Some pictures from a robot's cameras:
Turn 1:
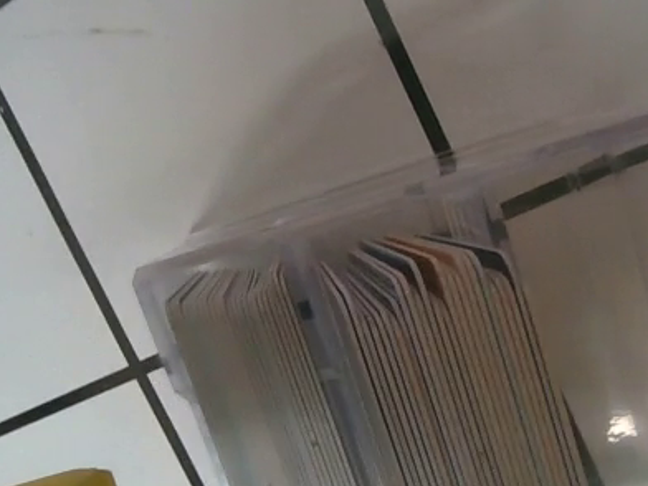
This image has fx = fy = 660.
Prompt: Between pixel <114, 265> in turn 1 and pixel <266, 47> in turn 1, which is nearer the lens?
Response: Pretty sure it's pixel <266, 47> in turn 1.

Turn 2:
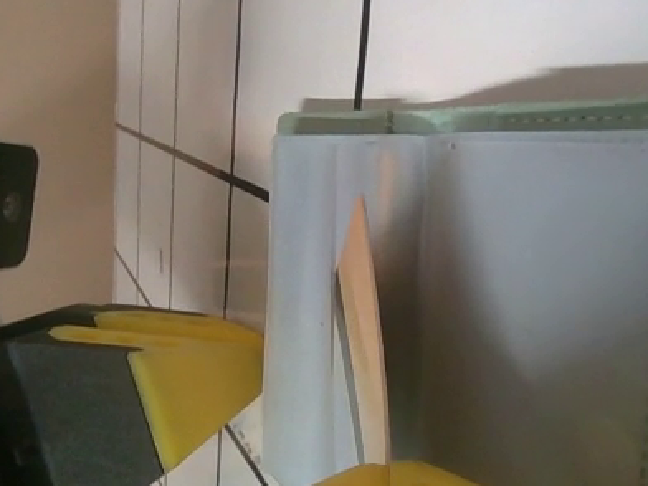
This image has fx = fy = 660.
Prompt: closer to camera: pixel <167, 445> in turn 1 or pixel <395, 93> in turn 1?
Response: Pixel <395, 93> in turn 1.

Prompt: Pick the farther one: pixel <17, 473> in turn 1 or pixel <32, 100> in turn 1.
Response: Pixel <17, 473> in turn 1.

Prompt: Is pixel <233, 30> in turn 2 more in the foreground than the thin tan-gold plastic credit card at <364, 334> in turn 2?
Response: No.

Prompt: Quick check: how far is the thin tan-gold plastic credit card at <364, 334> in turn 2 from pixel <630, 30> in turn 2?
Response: I'd say 7 cm.

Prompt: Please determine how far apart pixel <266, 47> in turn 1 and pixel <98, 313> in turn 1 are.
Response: That's roughly 8 cm.

